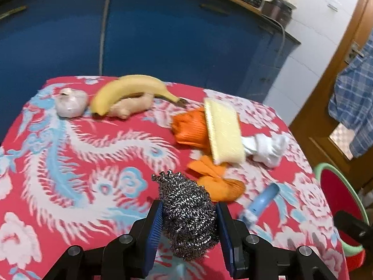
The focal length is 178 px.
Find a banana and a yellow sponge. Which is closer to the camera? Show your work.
Banana: pixel (129, 89), depth ≈ 26.8 cm
Yellow sponge: pixel (224, 132), depth ≈ 21.8 cm
Comparison: 21.8 < 26.8
Answer: yellow sponge
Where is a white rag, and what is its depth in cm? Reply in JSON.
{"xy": [267, 147], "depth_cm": 23.7}
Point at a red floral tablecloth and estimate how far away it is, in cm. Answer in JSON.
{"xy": [51, 164], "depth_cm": 16.7}
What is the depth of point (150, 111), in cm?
27.6
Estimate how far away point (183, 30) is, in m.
0.470
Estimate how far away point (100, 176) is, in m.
0.181
